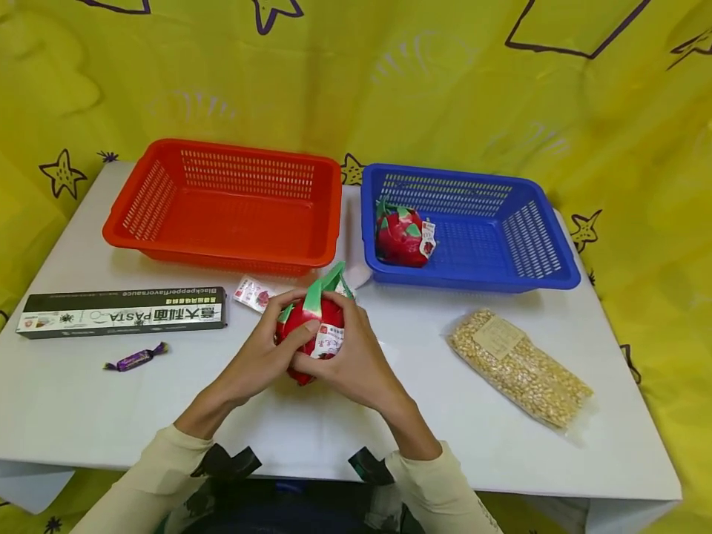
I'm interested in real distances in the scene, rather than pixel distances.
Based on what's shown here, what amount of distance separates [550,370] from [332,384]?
14.48 inches

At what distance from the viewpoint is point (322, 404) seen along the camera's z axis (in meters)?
0.495

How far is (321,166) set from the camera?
0.640m

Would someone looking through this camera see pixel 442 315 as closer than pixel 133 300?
No

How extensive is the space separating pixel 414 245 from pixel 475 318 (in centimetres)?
16.6

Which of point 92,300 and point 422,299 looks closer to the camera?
point 92,300

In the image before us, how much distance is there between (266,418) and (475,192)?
605 mm

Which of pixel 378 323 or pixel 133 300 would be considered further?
pixel 378 323

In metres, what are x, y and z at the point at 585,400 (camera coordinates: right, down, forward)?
(0.340, 0.221, 0.563)

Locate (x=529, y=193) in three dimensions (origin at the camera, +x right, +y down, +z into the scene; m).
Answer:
(0.324, -0.153, 0.701)

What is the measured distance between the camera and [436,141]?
0.666 meters

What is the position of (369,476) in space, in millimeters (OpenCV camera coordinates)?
(14, 256, 389)

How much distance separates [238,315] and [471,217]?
0.518 m

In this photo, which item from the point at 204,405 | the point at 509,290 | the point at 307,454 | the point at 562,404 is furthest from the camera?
the point at 509,290

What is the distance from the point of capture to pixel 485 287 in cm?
67.4

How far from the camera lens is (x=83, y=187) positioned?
2.157 feet

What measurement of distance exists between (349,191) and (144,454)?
0.609 meters

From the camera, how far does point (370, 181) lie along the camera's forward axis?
63.5 cm

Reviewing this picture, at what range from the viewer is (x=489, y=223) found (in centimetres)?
76.1

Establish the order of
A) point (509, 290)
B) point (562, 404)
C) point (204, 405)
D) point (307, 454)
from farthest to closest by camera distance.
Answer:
point (509, 290), point (562, 404), point (307, 454), point (204, 405)

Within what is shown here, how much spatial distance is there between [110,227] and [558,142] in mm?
773

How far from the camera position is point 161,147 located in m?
0.592

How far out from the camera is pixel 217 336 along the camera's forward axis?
52.8 centimetres
